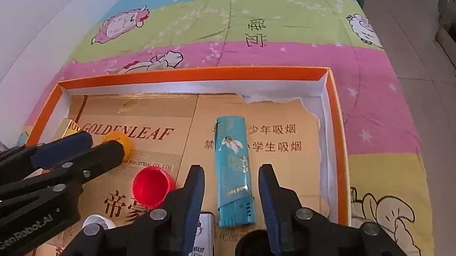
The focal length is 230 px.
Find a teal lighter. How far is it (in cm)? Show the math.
Pixel: (233, 169)
Edge pixels: (216, 172), (249, 170)
Apparent size = √((249 - 216)² + (172 - 170)²) = 33 px
Real size ≈ 2.2 cm
Depth = focal length × real size / apparent size = 230 × 2.2 / 33 = 15.3 cm
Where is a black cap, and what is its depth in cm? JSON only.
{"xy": [256, 251], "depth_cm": 11.2}
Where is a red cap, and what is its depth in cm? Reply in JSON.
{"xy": [151, 185], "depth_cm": 15.0}
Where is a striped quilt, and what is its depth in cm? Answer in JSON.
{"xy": [235, 22], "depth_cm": 27.2}
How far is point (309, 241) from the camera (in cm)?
6.3
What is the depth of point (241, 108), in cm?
18.6
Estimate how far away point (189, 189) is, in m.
0.097
